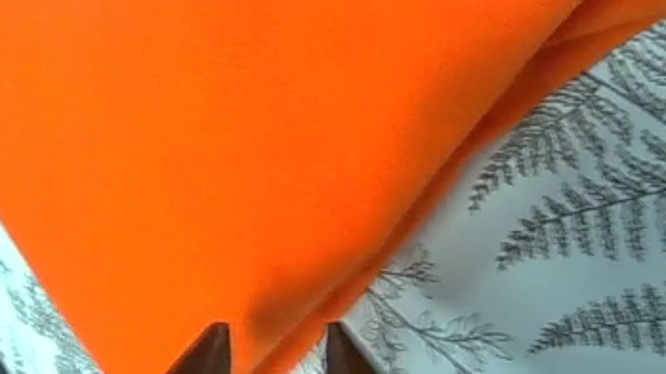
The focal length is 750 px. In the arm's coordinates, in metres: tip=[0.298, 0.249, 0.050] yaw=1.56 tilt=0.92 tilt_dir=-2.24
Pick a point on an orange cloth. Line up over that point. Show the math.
Orange cloth: pixel (212, 21)
Going straight down, the gripper lands at: (371, 294)
Error right in the image ≈ -0.034 m
Error up in the image ≈ 0.058 m
Image right, in the arm's axes = (cos(yaw), sin(yaw)) = (cos(1.56), sin(1.56)) = (0.011, 1.000)
Image up, in the arm's axes = (-sin(yaw), cos(yaw)) = (-1.000, 0.011)
Move = error right × image right + error up × image up = -0.034 × (0.011, 1.000) + 0.058 × (-1.000, 0.011) = (-0.058, -0.033) m
Target = tip + move = (0.298, 0.249) + (-0.058, -0.033) = (0.240, 0.216) m
Length of the move = √((-0.058)² + (-0.033)²) = 0.067 m
Lined up already (within 0.02 m)? 0.067 ≥ 0.02, so no
